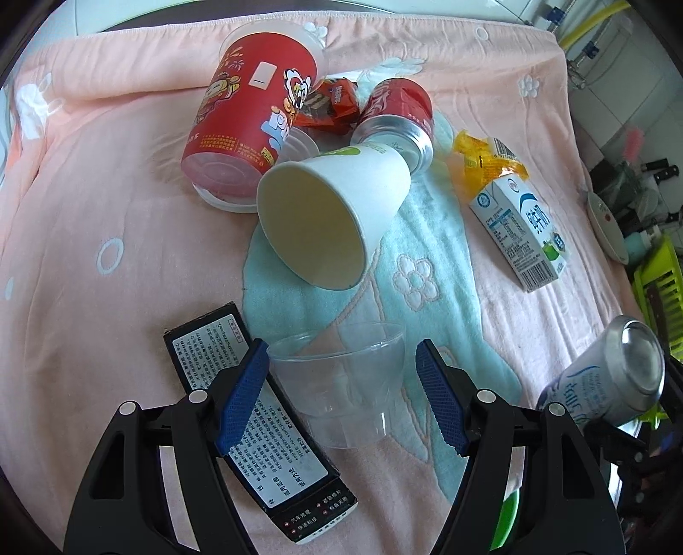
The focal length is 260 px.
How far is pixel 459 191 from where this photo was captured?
0.777ft

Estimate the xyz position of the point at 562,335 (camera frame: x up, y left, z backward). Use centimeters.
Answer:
(-6.3, -23.1, -20.1)

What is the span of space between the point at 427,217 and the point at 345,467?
0.19 metres

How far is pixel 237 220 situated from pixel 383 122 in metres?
0.12

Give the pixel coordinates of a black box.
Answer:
(252,422)

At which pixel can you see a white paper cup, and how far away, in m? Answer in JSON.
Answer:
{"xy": [333, 218], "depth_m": 0.114}

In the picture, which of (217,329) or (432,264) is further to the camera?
(432,264)

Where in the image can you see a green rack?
[657,281]

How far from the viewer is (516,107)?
0.30 meters

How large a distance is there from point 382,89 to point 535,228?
0.593 ft

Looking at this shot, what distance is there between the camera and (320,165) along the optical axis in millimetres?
107

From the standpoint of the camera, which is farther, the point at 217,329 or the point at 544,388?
the point at 544,388

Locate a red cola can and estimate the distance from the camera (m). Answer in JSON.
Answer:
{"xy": [396, 116], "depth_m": 0.159}

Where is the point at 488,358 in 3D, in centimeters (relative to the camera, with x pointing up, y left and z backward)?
(-6.3, -11.0, -17.1)

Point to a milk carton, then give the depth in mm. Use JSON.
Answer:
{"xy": [520, 230], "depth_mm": 193}

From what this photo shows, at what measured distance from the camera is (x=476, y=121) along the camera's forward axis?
0.33 m

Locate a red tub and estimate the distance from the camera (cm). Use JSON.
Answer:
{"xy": [252, 116], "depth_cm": 11.6}

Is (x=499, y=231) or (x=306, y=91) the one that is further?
(x=499, y=231)

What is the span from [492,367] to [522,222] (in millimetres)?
125

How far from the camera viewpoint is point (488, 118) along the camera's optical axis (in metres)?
0.33

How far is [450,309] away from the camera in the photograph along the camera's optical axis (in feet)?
0.59

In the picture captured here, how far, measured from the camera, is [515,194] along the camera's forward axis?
0.20 m

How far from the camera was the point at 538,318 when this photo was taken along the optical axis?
20.1cm
